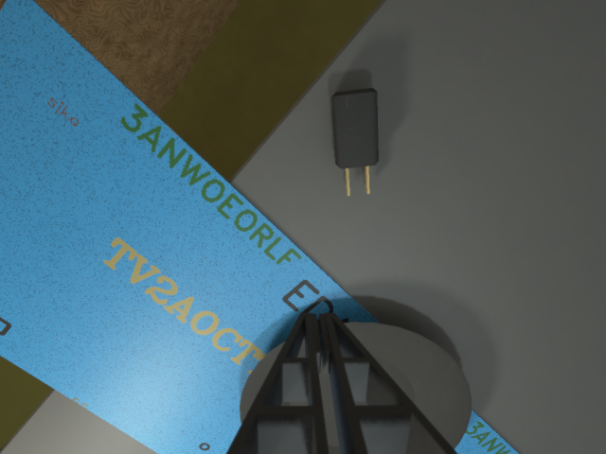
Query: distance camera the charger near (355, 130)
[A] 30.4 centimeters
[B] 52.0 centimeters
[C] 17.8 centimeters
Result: [C]
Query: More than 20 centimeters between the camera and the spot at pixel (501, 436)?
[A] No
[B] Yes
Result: [B]
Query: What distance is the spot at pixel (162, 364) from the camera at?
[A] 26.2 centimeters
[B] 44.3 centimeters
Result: [A]
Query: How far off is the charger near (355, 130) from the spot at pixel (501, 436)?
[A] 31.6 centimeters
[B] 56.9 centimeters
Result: [A]
